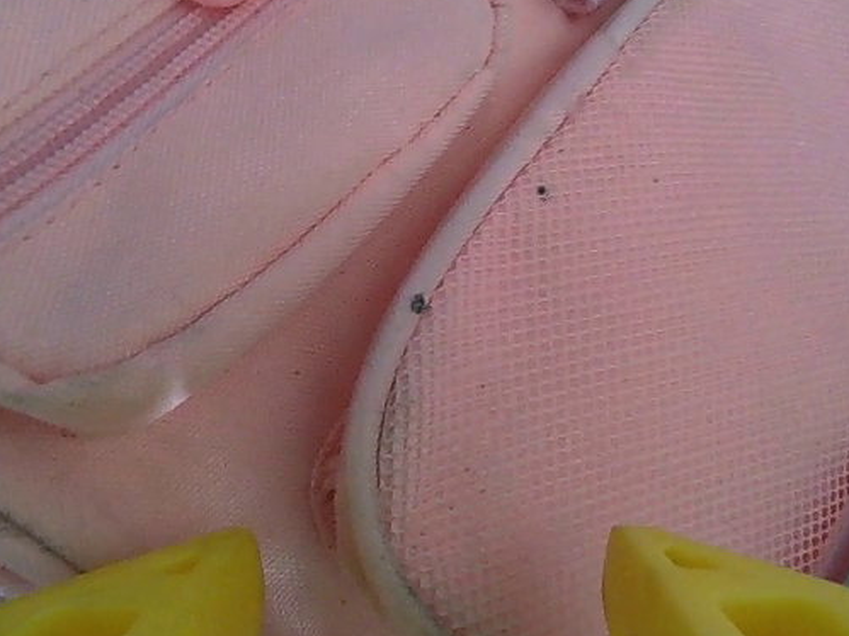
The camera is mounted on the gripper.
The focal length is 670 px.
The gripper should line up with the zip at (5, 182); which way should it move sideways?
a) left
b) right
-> a
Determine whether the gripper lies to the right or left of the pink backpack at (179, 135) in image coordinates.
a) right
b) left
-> a
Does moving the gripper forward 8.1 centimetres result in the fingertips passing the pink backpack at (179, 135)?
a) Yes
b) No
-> a
